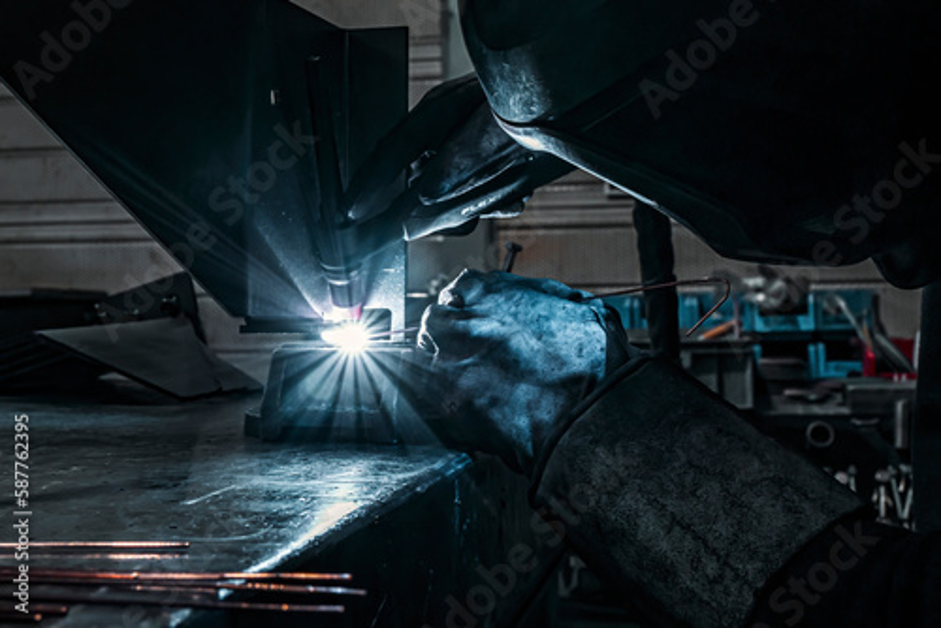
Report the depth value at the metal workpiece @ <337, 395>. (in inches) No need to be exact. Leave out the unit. 32
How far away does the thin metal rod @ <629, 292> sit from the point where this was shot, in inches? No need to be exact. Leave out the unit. 31
